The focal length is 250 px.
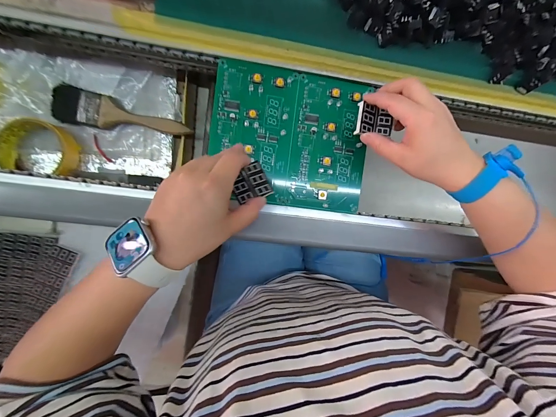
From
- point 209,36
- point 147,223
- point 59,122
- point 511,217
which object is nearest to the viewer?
point 147,223

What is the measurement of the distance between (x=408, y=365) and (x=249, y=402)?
139 millimetres

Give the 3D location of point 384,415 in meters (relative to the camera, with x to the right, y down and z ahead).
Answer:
(0.078, 0.152, 0.184)

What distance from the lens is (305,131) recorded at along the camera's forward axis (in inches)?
12.62

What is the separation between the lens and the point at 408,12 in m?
0.295

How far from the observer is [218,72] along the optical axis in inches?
12.13

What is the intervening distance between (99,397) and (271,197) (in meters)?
0.253

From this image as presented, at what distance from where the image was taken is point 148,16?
28.2 cm

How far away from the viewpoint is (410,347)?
0.765 feet

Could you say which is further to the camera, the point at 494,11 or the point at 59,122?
the point at 59,122

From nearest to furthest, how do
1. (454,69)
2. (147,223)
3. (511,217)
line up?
(147,223)
(511,217)
(454,69)

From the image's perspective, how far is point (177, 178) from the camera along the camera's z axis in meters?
0.210

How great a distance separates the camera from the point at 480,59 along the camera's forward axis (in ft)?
1.087

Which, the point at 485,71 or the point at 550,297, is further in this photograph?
the point at 485,71

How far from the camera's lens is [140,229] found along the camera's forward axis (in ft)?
0.636

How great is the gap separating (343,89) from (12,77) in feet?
1.528

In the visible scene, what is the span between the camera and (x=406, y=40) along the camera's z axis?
0.311 metres

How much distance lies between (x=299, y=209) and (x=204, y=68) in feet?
0.750

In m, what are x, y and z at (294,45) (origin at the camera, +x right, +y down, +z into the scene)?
(0.020, -0.196, 0.298)

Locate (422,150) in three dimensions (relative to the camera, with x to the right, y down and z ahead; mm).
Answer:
(148, -60, 255)

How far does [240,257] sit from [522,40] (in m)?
0.507

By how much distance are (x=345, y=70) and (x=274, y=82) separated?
9.1cm

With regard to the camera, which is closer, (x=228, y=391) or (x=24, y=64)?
(x=228, y=391)
